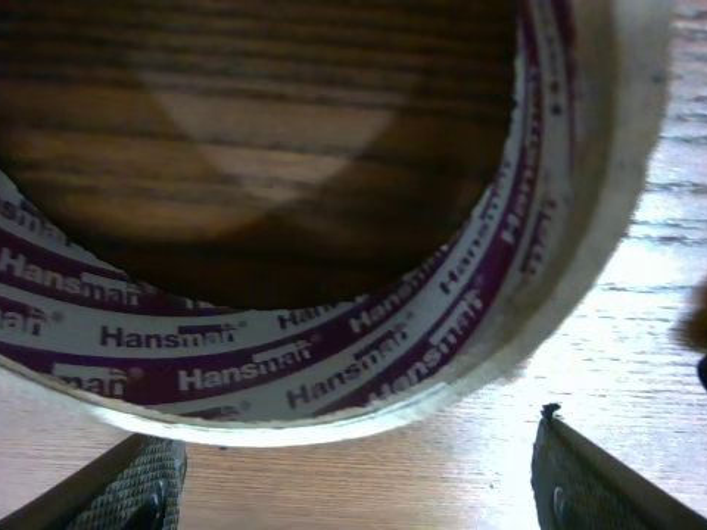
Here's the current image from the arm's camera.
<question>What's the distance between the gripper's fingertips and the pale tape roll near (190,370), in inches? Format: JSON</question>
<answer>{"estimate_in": 1.4}</answer>
